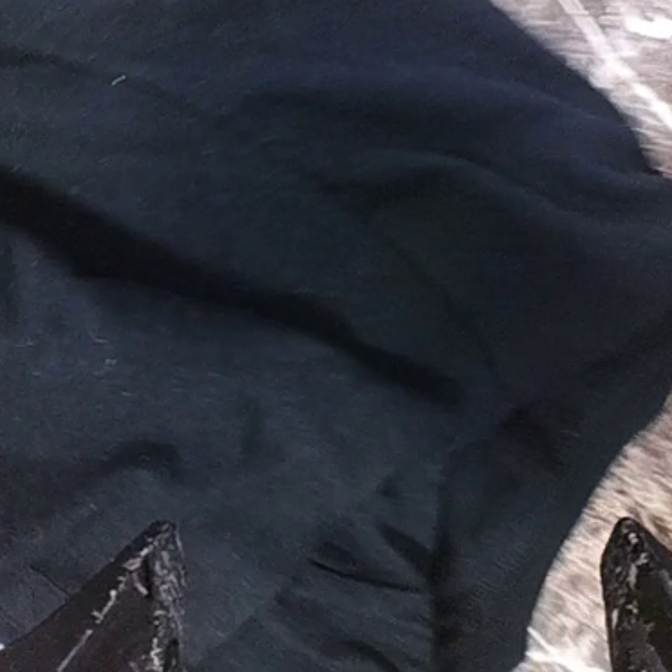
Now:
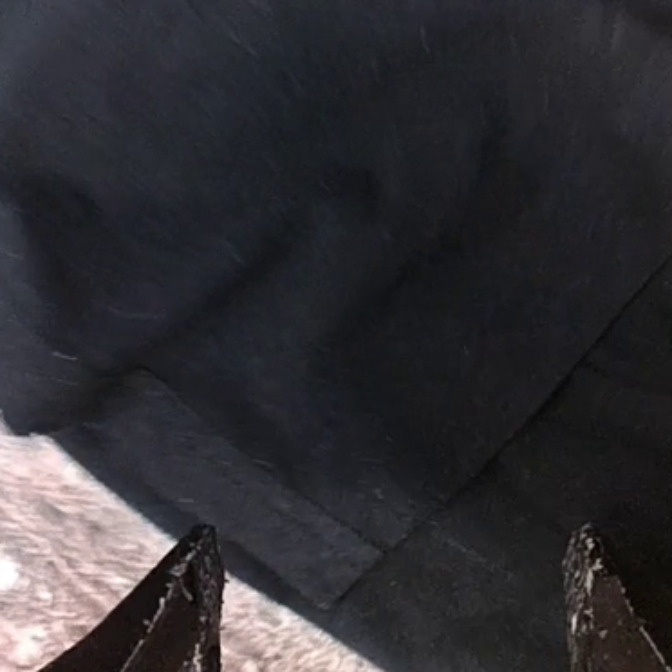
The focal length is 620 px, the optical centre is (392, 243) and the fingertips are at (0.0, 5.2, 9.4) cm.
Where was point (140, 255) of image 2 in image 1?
[23, 499]
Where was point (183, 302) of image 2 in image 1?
[55, 530]
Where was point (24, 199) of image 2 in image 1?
out of view
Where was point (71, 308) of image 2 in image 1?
out of view
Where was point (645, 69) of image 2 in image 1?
[352, 395]
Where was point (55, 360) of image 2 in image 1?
out of view
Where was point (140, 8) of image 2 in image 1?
[14, 332]
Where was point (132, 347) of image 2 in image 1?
[22, 557]
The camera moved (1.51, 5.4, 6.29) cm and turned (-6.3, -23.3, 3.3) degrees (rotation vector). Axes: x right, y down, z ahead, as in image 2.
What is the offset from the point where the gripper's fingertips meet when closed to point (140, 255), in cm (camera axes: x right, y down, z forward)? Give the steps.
In image 1: (23, 499)
Lens distortion: too large to triangulate
Depth: about 11.1 cm
Right of the camera: about -4.8 cm
Down from the camera: about 0.2 cm
From the fingertips = (right, down, depth) - fingertips = (-4.8, 0.2, 11.1) - (0.0, 5.2, 9.4) = (-4.8, -5.0, 1.7) cm
Between the fingers? no
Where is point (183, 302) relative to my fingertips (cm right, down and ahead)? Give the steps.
In image 1: (55, 530)
Lens distortion: too large to triangulate
Depth: about 11.0 cm
Right of the camera: about -3.9 cm
Down from the camera: about 1.1 cm
From the fingertips = (right, down, depth) - fingertips = (-3.9, 1.1, 11.0) - (0.0, 5.2, 9.4) = (-3.9, -4.1, 1.6) cm
Between the fingers? no
